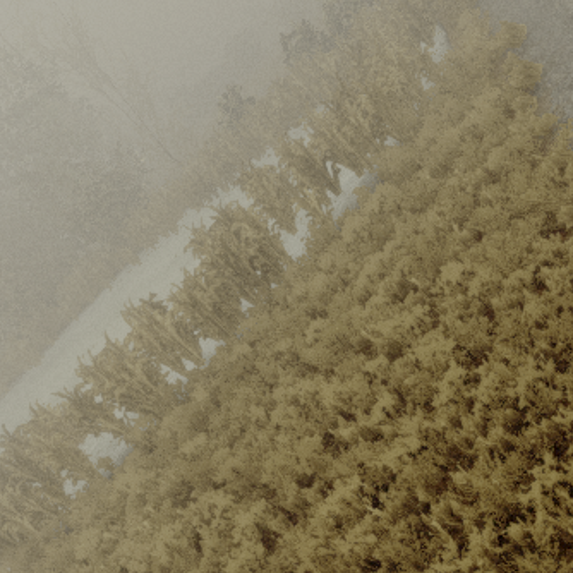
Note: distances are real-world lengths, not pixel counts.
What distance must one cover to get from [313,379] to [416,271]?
2.52 metres

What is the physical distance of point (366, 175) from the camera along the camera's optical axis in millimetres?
14703

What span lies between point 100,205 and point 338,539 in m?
27.7

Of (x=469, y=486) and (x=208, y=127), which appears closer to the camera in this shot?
(x=469, y=486)

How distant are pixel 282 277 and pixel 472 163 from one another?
4810 millimetres

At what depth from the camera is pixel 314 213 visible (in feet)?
43.1

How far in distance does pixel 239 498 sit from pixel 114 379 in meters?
4.65

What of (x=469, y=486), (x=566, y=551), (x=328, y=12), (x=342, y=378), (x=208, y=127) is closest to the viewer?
(x=566, y=551)

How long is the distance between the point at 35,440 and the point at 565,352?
12238 mm

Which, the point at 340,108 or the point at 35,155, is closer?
the point at 340,108

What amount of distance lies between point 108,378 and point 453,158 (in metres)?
8.73

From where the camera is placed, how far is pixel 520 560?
4308 millimetres

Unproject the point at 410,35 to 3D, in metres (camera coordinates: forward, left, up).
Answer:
(18.49, -4.10, 8.03)

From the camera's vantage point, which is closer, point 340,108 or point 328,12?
point 340,108

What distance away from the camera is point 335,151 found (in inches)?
572

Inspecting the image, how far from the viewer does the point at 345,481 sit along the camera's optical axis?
265 inches

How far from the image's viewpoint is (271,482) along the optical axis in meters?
7.50

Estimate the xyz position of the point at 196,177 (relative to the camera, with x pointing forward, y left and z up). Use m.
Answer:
(26.13, 4.03, 4.84)

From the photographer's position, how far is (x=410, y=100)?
48.9 ft

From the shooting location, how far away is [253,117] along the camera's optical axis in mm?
25238

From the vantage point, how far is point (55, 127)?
31.1 m

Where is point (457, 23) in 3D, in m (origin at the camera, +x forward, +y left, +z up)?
(16.87, -5.12, 7.71)

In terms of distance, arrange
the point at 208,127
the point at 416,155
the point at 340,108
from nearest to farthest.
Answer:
the point at 416,155 → the point at 340,108 → the point at 208,127
